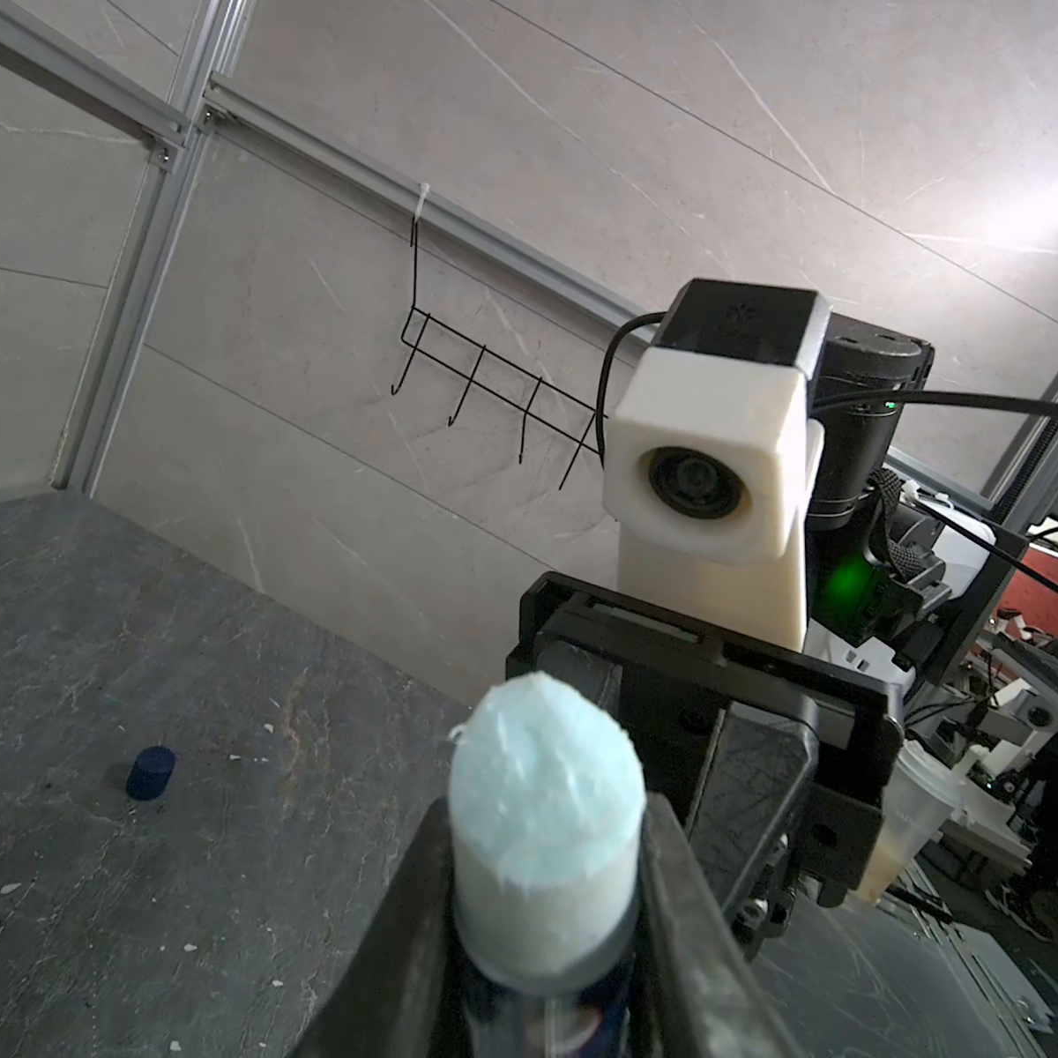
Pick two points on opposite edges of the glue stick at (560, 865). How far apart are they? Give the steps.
True span ≈ 2.0 cm
Edges: (454, 865), (637, 865)
Span in the image = 637 - 454 = 183 px
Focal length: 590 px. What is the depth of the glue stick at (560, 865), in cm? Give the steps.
Distance from the camera = focal length × true span / span in the image = 590 × 2.0 / 183 = 6.4 cm
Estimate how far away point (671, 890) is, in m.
0.075
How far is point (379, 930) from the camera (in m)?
0.070
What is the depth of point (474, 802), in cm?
6.5
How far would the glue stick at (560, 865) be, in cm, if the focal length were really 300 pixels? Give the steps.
Distance from the camera = focal length × true span / span in the image = 300 × 2.0 / 183 = 3.3 cm
